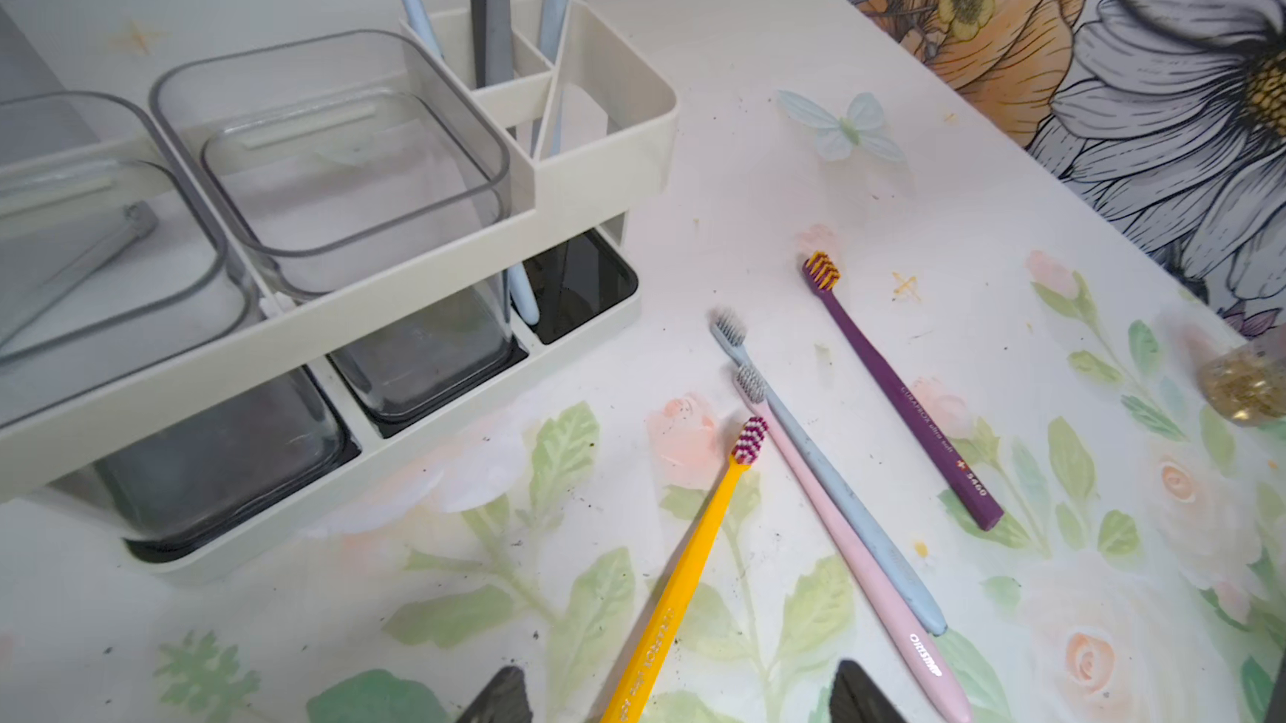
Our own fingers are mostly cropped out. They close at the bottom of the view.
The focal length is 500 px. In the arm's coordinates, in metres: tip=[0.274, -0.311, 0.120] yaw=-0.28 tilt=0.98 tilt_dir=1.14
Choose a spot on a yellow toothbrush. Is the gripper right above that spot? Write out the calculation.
Yellow toothbrush: at (658, 639)
Going straight down, the gripper lands at: (622, 697)
Error right in the picture ≈ 0.013 m
Error up in the picture ≈ 0.019 m
Picture right, in the arm's axes = (cos(yaw), sin(yaw)) = (cos(-0.28), sin(-0.28)) = (0.961, -0.276)
Picture up, in the arm's axes = (-sin(yaw), cos(yaw)) = (0.276, 0.961)
Move = error right * picture right + error up * picture up = 0.013 * (0.961, -0.276) + 0.019 * (0.276, 0.961) = (0.018, 0.015) m
New position = tip + move = (0.274, -0.311) + (0.018, 0.015) = (0.292, -0.296) m
Distance to move = sqrt(0.018^2 + 0.015^2) = 0.023 m
Lined up (within 0.02 m)? 0.023 >= 0.02, so no
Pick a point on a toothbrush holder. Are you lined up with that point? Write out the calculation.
Toothbrush holder: at (604, 177)
Going straight down, the gripper lands at: (622, 697)
Error right in the picture ≈ -0.025 m
Error up in the picture ≈ 0.152 m
Picture right, in the arm's axes = (cos(yaw), sin(yaw)) = (cos(-0.28), sin(-0.28)) = (0.961, -0.276)
Picture up, in the arm's axes = (-sin(yaw), cos(yaw)) = (0.276, 0.961)
Move = error right * picture right + error up * picture up = -0.025 * (0.961, -0.276) + 0.152 * (0.276, 0.961) = (0.018, 0.153) m
New position = tip + move = (0.274, -0.311) + (0.018, 0.153) = (0.292, -0.158) m
Distance to move = sqrt(0.018^2 + 0.153^2) = 0.154 m
Lined up (within 0.02 m)? 0.154 >= 0.02, so no
